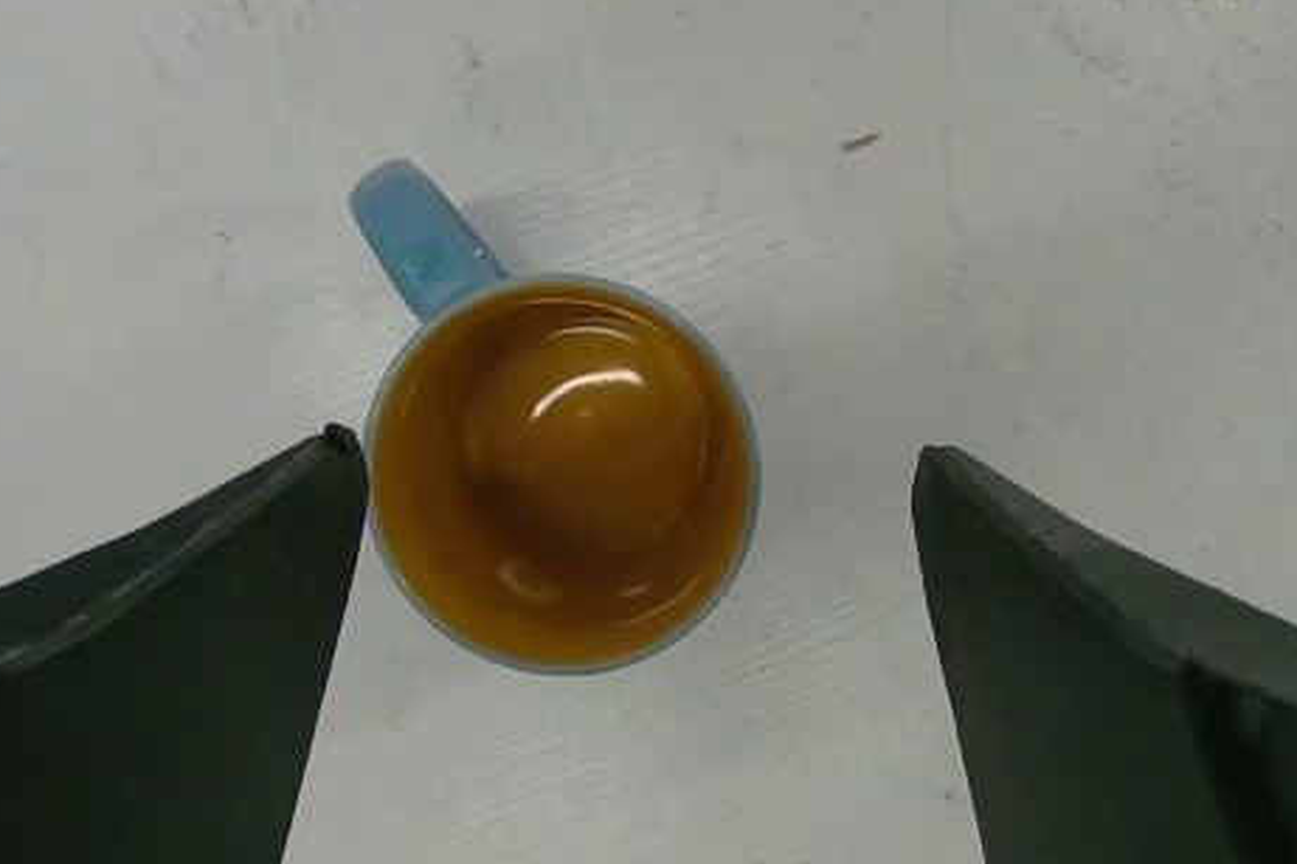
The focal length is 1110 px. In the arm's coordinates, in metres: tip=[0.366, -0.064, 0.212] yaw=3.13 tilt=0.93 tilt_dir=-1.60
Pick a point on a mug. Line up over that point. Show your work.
Mug: at (564, 477)
Spot straight below the gripper: (643, 434)
Offset right in the picture ≈ -0.018 m
Offset up in the picture ≈ -0.010 m
Picture right, in the arm's axes = (cos(yaw), sin(yaw)) = (cos(3.13), sin(3.13)) = (-1.000, 0.012)
Picture up, in the arm's axes = (-sin(yaw), cos(yaw)) = (-0.012, -1.000)
Move = offset right · picture right + offset up · picture up = -0.018 · (-1.000, 0.012) + (-0.010) · (-0.012, -1.000) = (0.018, 0.010) m
New position = tip + move = (0.366, -0.064) + (0.018, 0.010) = (0.384, -0.054) m
Distance to move = √(0.018² + 0.010²) = 0.021 m
Lined up before moving (within 0.02 m)? 0.021 ≥ 0.02, so no
